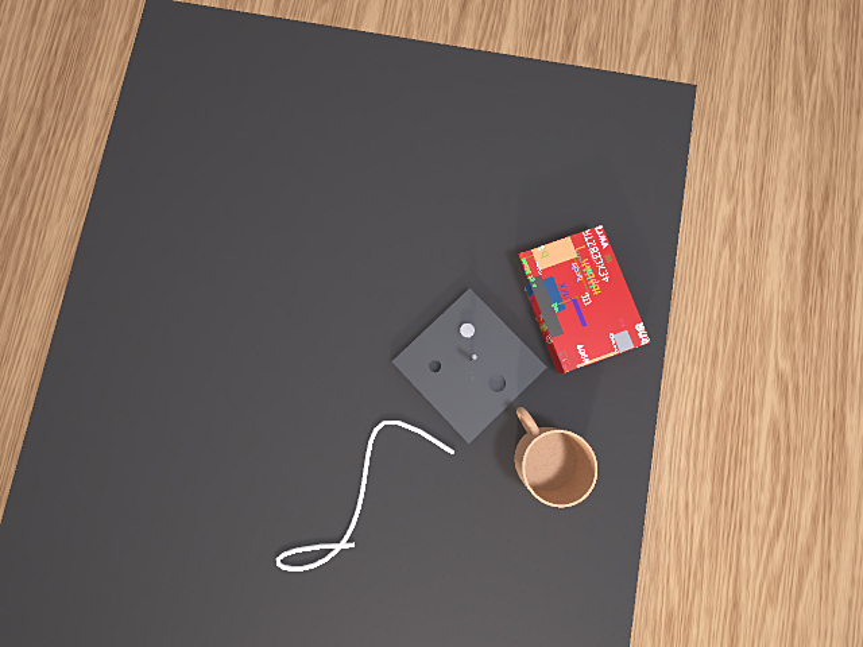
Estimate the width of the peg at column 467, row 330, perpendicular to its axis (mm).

19 mm.

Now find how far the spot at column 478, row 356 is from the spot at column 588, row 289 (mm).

174 mm.

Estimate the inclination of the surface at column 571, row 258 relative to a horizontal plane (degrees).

0 degrees.

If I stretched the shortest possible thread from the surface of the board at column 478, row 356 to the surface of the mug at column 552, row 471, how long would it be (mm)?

18 mm.

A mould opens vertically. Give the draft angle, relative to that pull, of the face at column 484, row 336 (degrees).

90 degrees.

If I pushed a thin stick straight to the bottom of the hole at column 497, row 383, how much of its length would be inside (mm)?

7 mm.

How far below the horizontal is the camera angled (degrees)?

83 degrees.

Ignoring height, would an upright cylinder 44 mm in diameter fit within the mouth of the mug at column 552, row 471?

Yes.

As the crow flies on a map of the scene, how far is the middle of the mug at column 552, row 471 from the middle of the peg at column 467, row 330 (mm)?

205 mm.

